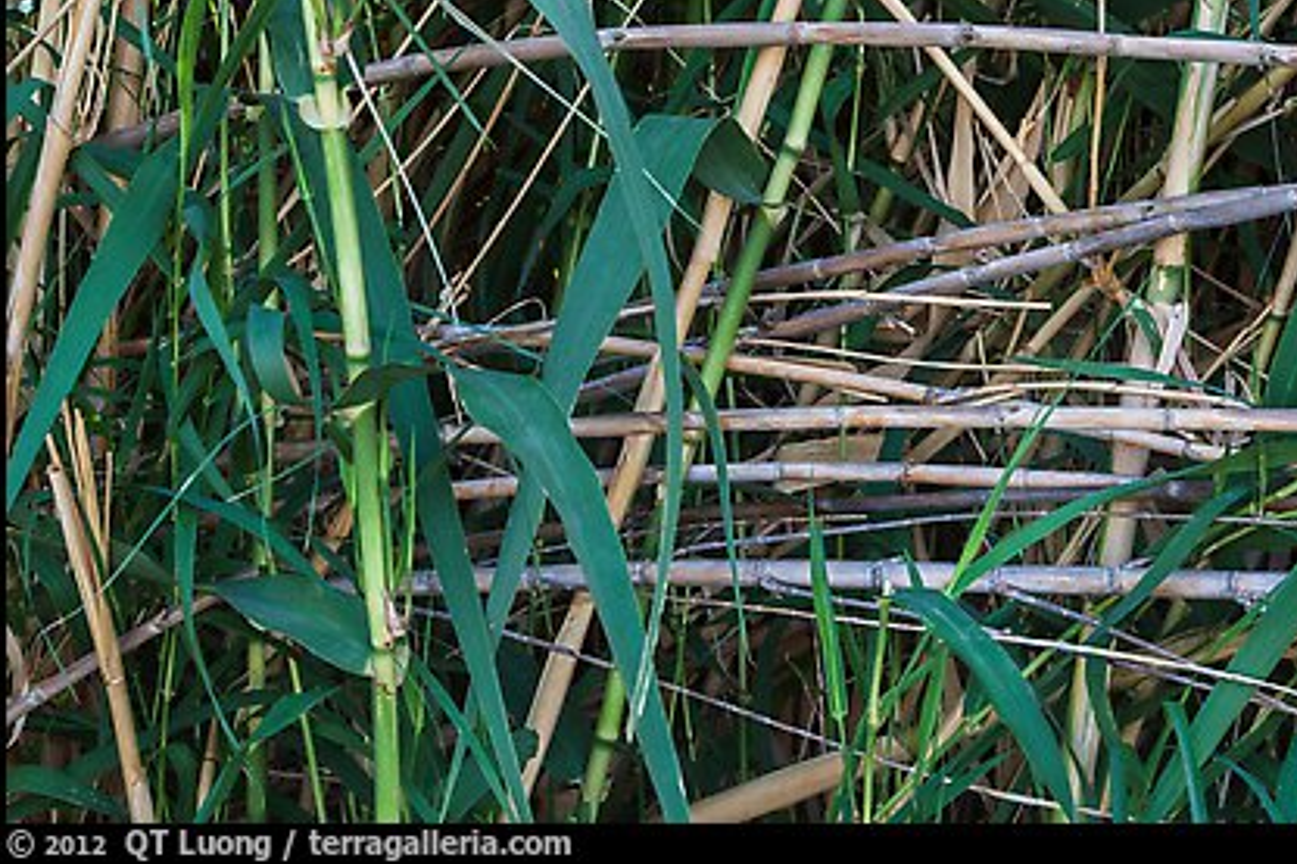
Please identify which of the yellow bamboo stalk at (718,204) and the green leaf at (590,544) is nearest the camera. the green leaf
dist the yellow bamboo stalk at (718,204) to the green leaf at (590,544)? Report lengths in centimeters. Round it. 64 cm
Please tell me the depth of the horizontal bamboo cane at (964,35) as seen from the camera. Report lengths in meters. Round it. 3.00 m
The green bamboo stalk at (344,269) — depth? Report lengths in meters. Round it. 2.64 m
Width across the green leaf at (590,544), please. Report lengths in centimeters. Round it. 5 cm
